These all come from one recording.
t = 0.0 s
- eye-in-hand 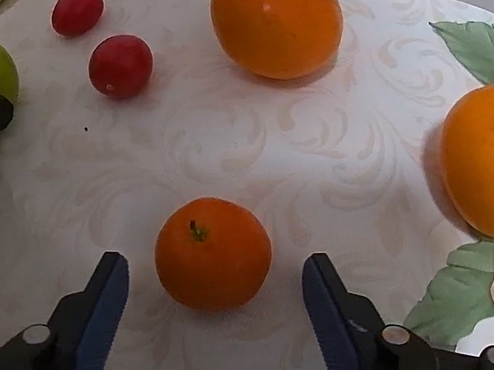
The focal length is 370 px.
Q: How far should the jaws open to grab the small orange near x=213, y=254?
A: 0.035 metres
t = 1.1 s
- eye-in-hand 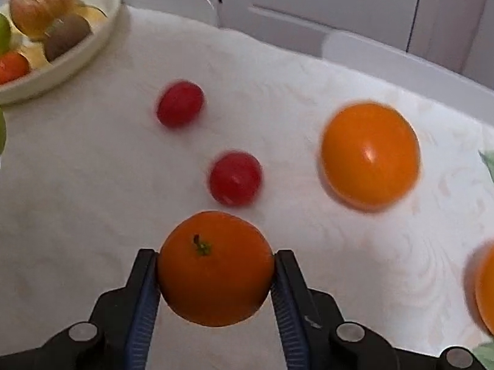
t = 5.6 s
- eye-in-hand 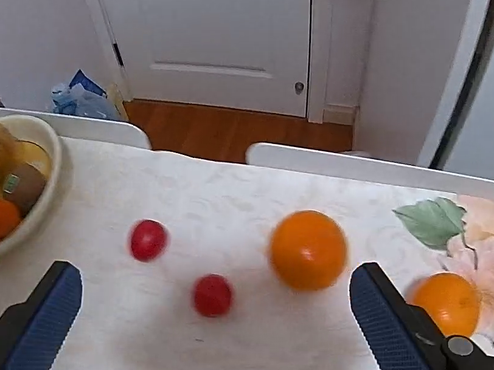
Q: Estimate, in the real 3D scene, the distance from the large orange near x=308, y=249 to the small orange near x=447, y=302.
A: 0.109 metres
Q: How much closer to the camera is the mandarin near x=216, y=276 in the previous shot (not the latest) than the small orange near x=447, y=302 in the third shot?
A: 0.104 metres
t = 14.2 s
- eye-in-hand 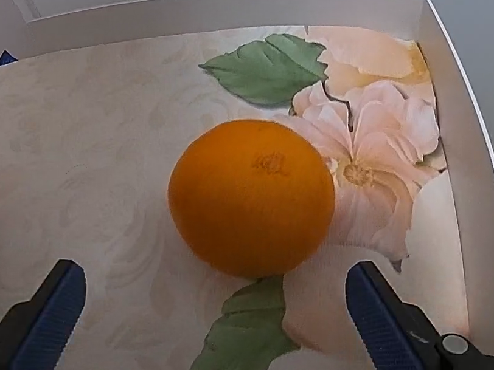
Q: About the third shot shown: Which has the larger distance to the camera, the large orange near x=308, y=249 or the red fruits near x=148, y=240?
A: the red fruits
